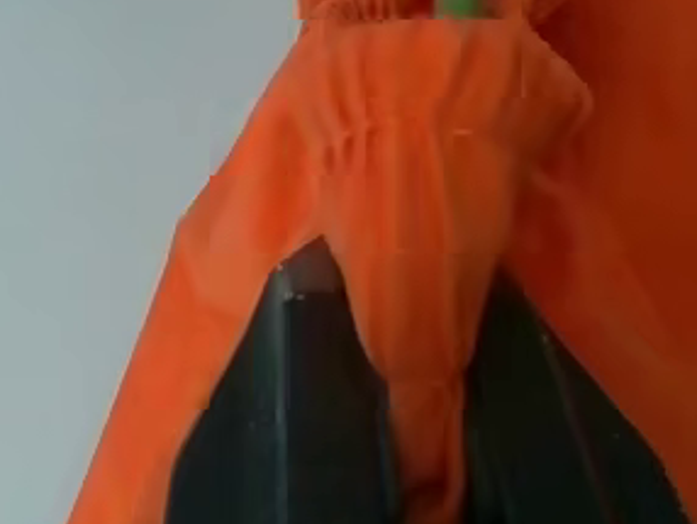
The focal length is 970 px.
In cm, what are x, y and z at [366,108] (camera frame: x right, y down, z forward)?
(0.1, -1.2, 7.3)

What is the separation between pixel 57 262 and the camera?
29.3cm

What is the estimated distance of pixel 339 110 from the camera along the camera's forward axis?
0.075 m

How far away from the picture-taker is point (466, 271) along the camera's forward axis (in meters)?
0.071

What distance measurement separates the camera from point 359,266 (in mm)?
71

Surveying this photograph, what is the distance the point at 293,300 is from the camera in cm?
7.2

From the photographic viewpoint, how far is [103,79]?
303 mm

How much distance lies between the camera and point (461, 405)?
2.74 inches

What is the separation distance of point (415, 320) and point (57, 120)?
10.35 inches

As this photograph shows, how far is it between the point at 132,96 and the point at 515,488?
25.3 cm

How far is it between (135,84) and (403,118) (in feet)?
0.787

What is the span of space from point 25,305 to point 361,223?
9.66 inches

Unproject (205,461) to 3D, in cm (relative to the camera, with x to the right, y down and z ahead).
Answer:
(-1.0, 1.3, 6.5)

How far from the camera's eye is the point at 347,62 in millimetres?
75

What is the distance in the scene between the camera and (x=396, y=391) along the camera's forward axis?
2.73 inches

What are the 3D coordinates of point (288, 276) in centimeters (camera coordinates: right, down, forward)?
(-0.5, 0.1, 7.4)

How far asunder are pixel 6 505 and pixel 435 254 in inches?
9.66
